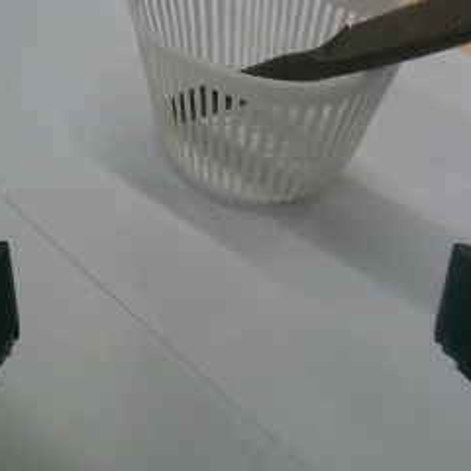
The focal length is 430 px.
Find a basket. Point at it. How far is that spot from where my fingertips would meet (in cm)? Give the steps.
Where the fingertips would meet: pixel (219, 259), depth ≈ 11.2 cm
Basket: pixel (263, 148), depth ≈ 20.6 cm
Ahead = object depth - fingertip depth = 20.6 - 11.2 = 9.4 cm
Right of the fingertips ≈ 2.9 cm
Down from the fingertips ≈ -4.8 cm
Distance = √(ahead² + right² + down²) = √(9.4² + 2.9² + (-4.8)²) = 10.9 cm
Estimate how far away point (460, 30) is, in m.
0.141
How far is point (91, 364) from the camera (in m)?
0.212
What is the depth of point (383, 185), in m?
0.255
